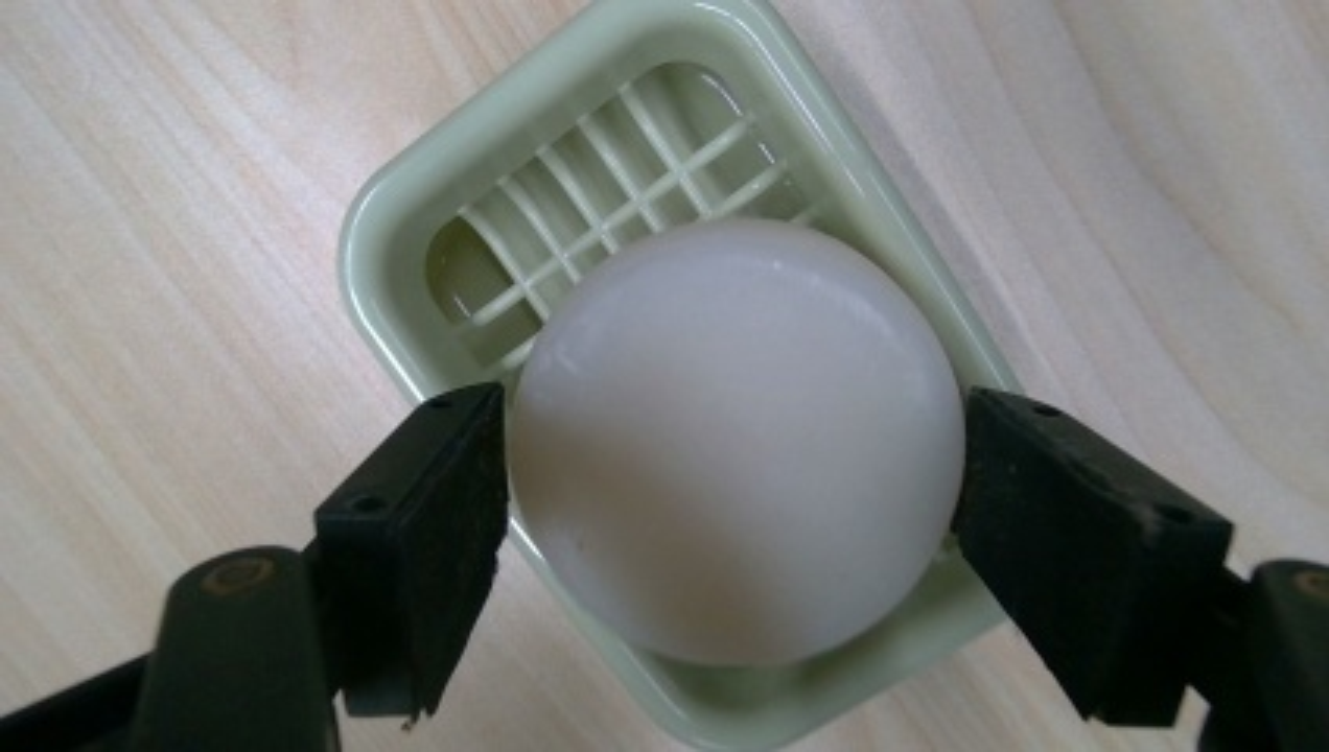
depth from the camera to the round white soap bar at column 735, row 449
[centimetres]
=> Along the camera's viewing axis, the round white soap bar at column 735, row 449 is 7.6 centimetres out.
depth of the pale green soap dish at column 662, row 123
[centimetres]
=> Along the camera's viewing axis, the pale green soap dish at column 662, row 123 is 12.4 centimetres out.
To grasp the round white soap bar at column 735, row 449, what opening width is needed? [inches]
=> The breadth of the round white soap bar at column 735, row 449 is about 2.0 inches.
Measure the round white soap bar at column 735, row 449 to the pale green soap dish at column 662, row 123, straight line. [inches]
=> The straight-line distance between the round white soap bar at column 735, row 449 and the pale green soap dish at column 662, row 123 is 2.9 inches.
